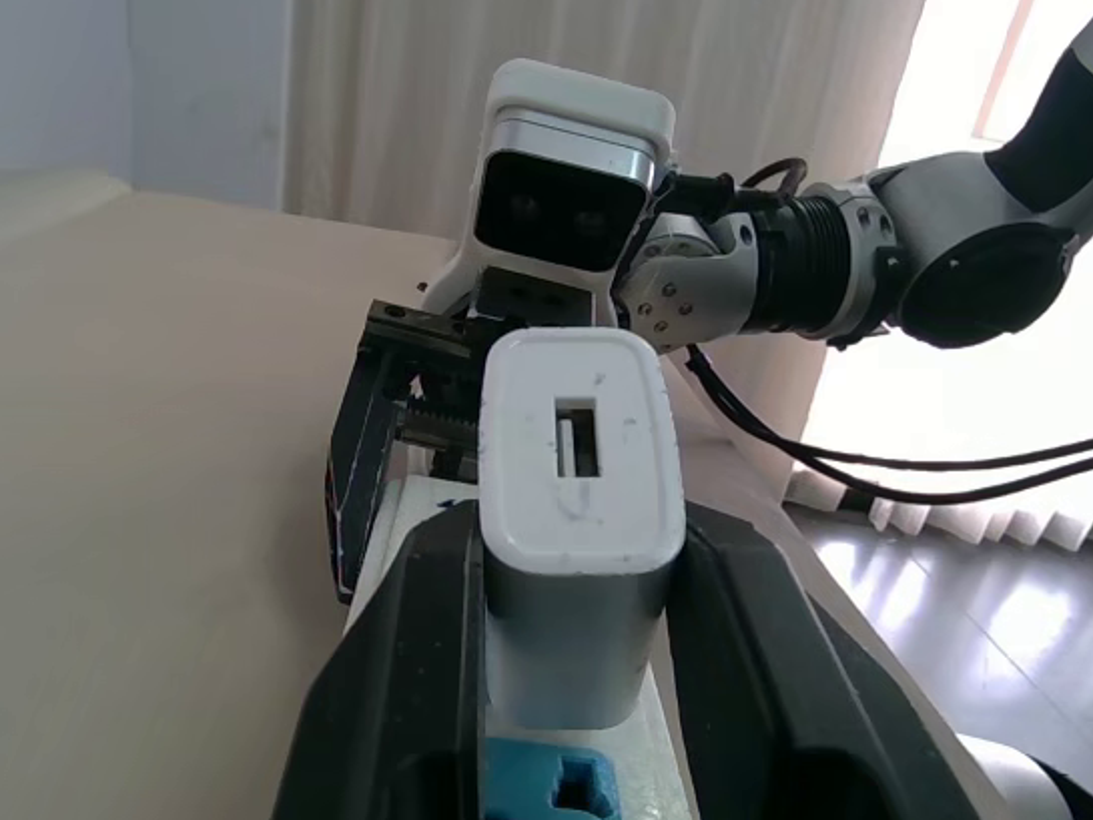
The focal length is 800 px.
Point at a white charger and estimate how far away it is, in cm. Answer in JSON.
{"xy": [580, 464], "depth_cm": 9.6}
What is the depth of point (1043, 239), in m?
0.295
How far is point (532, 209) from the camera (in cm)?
19.7
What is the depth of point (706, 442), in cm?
34.6
